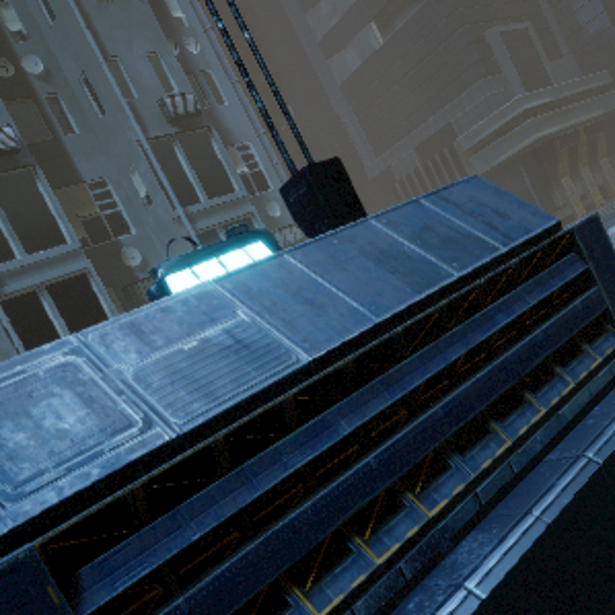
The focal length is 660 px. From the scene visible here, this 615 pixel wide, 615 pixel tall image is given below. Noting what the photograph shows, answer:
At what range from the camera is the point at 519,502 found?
13.4ft

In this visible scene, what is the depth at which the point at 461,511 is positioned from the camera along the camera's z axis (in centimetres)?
400

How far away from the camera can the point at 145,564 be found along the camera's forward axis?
2.83 meters

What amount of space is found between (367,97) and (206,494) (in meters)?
39.4

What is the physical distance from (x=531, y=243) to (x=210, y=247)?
8.76 ft

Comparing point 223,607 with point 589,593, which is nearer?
point 223,607

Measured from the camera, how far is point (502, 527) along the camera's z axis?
12.6 feet

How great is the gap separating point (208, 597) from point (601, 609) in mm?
2490

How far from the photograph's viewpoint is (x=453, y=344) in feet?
14.9

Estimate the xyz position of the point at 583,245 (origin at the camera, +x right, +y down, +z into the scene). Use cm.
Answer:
(239, -50, 584)

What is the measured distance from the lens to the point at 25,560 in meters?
2.54

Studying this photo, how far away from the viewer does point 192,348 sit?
3725 mm

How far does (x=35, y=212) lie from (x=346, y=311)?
1555 centimetres

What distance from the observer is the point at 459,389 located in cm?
437

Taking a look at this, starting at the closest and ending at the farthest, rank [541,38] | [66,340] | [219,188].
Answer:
[66,340] → [219,188] → [541,38]

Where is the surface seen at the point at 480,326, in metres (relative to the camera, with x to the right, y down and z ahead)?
(1.24, 0.16, 4.76)

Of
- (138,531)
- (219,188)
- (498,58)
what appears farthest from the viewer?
(498,58)

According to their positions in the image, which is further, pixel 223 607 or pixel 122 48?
pixel 122 48

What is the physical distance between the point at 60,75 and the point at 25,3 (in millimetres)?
2343

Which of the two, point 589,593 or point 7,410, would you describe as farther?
point 589,593

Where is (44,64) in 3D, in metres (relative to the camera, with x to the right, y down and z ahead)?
(-7.93, -7.12, 20.97)

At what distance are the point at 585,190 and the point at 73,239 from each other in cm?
2889

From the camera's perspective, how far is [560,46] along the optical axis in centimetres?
4027
